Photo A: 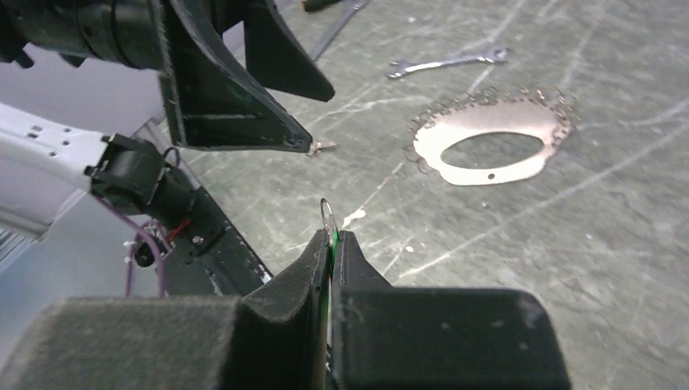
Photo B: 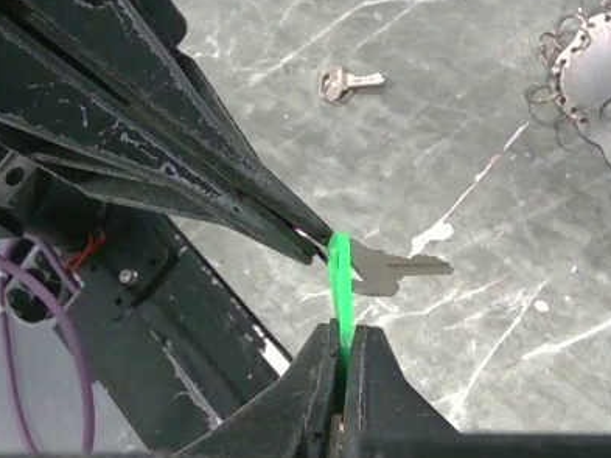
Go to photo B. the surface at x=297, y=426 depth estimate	9 cm
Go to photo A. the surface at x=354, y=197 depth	45 cm
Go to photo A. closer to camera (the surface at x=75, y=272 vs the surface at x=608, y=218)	the surface at x=608, y=218
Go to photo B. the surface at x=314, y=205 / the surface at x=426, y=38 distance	14 cm
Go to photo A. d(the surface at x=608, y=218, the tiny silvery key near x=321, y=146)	35 cm
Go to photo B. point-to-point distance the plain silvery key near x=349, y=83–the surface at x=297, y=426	42 cm
